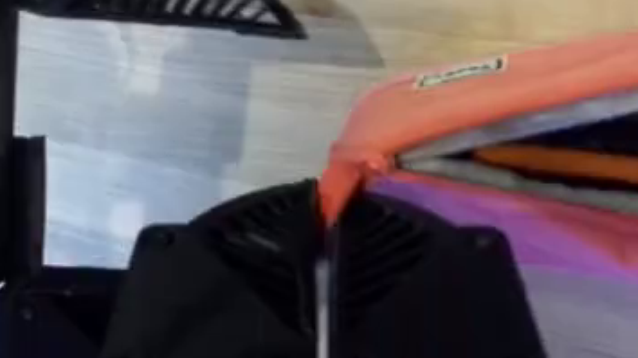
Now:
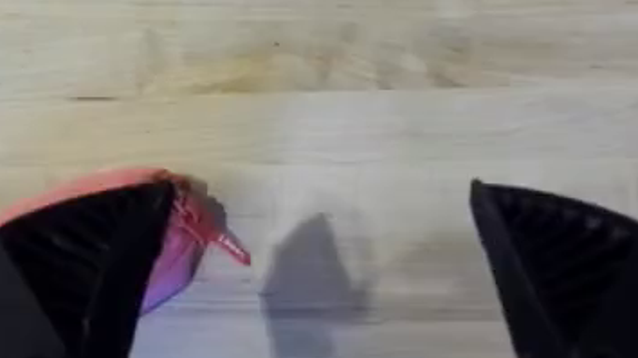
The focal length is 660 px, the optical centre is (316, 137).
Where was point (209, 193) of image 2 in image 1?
out of view
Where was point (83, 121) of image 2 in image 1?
out of view
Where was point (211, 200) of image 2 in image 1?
out of view
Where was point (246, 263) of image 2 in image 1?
out of view
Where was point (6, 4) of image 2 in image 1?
out of view
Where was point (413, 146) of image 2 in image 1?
out of view
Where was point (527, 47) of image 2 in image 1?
out of view
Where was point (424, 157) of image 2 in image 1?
out of view
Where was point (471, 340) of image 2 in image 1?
out of view
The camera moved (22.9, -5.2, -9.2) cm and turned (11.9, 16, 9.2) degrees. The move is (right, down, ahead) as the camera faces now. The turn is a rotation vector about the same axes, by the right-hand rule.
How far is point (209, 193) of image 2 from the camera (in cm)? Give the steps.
Same point in image 1: out of view, so can't triangulate
Depth by eye ≈ 40.3 cm
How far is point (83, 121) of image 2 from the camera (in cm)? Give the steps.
Same point in image 1: out of view, so can't triangulate
Depth by eye ≈ 42.3 cm
